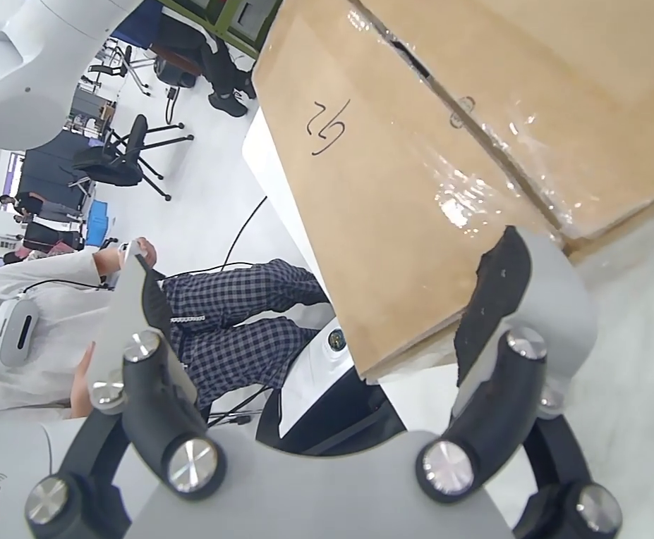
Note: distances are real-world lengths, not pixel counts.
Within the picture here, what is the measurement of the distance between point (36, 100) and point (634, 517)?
24.86 inches

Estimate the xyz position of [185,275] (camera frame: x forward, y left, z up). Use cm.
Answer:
(95.9, 40.7, -1.6)

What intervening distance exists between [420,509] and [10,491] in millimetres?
357

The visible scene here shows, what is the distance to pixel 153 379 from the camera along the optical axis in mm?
77

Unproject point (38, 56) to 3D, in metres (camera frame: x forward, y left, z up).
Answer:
(0.304, 0.296, 0.214)

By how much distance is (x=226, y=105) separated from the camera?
6.036ft

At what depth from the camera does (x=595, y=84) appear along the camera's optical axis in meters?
0.106

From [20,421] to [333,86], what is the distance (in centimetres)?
41.6

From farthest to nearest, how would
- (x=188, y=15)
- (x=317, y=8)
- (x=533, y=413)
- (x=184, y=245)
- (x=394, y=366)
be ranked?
(x=184, y=245) > (x=188, y=15) > (x=317, y=8) > (x=394, y=366) > (x=533, y=413)

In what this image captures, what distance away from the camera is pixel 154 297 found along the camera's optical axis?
4.03 inches

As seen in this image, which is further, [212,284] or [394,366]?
[212,284]

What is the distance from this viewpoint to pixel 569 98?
11.2 cm

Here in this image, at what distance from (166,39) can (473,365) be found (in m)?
1.918

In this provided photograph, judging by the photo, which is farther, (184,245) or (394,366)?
(184,245)

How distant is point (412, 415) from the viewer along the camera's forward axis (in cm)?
34.5

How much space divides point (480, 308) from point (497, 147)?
0.257ft

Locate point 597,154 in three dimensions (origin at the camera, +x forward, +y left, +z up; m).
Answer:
(0.105, -0.092, 0.039)

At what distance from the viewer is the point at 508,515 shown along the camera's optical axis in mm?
267

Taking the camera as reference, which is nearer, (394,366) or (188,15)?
(394,366)

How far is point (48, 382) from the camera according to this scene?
2.512 feet

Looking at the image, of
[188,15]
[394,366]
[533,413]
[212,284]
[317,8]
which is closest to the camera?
[533,413]

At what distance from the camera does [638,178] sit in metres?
0.096

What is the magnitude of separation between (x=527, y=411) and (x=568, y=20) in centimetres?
14.4
